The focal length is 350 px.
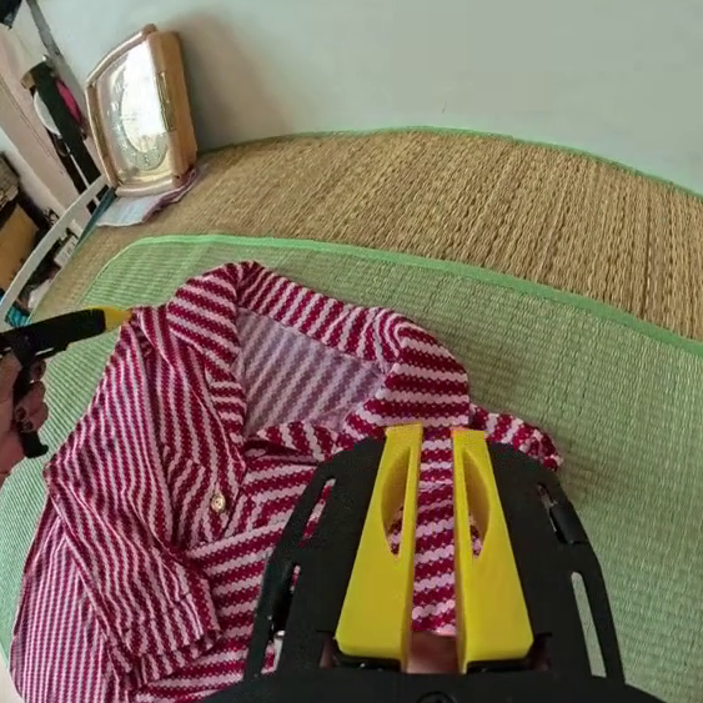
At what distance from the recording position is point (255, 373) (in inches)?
10.90

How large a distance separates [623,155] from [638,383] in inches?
11.22

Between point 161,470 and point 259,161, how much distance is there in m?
0.447

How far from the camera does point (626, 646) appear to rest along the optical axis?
9.9cm

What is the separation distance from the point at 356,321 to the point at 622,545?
223mm

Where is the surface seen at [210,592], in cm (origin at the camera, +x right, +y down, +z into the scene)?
(-10.3, 15.0, 19.2)

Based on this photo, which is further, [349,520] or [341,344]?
[341,344]

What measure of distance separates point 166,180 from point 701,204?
749 mm

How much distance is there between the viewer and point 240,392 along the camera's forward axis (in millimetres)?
267

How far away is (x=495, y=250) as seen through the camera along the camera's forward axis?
0.889 feet

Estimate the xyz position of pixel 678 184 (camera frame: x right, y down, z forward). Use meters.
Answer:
(0.330, -0.214, 0.261)

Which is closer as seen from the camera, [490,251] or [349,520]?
[349,520]

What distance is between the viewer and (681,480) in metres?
0.135

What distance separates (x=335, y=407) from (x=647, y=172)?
40.7 centimetres

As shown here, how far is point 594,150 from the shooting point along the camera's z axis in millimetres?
306

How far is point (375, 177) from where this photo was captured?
377 millimetres

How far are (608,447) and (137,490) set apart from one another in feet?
1.127

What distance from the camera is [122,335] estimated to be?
1.106 feet

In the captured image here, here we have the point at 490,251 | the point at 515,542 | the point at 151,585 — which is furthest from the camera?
the point at 490,251

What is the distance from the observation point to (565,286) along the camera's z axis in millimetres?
234

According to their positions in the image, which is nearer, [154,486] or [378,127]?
[154,486]

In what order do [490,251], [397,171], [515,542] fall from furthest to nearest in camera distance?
[397,171], [490,251], [515,542]

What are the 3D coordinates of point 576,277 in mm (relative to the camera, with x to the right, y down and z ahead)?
(166, -65, 235)
